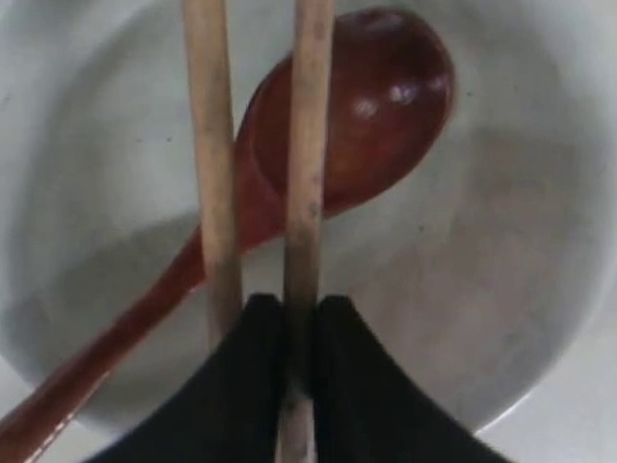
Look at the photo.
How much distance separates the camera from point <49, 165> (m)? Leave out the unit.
0.146
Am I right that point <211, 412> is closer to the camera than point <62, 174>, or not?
yes
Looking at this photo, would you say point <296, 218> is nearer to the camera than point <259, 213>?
yes
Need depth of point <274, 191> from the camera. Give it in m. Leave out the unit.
0.150
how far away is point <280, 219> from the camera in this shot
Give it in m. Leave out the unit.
0.153
